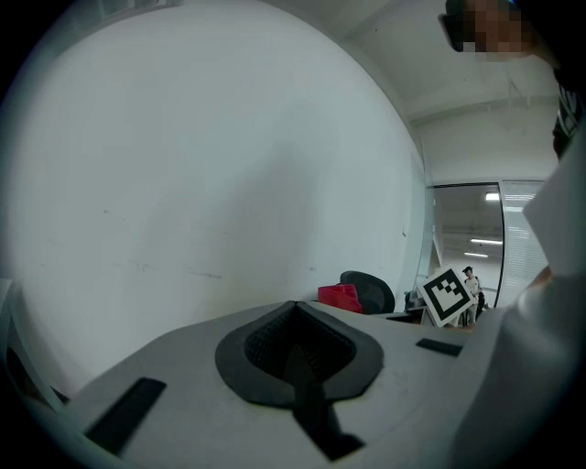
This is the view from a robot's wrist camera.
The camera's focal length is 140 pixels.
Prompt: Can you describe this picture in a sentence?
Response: A fisheye view of a room with a large pale wall, a dark chair with something red by it, a black-and-white marker, and people off to the right.

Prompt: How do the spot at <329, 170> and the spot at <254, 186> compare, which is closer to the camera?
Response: the spot at <254, 186>

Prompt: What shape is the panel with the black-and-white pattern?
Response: Square, tilted at an angle

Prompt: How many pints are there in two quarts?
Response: There are four pints in two quarts.

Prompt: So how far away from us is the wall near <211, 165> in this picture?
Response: around 10.4 inches

